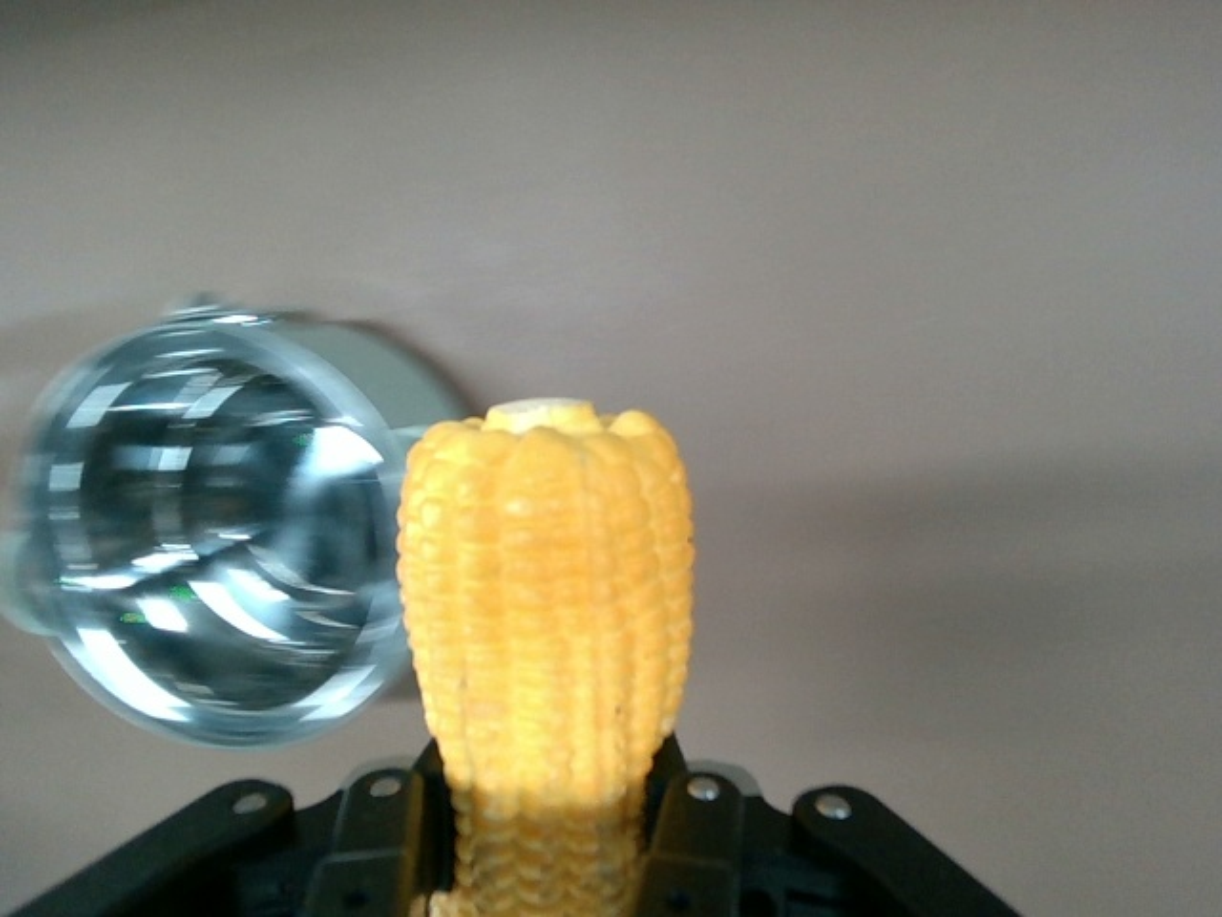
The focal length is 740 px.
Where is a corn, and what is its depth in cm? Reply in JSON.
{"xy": [545, 514], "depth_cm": 11.1}
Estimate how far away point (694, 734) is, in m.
0.510
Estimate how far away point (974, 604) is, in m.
0.468
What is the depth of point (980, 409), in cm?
45.3
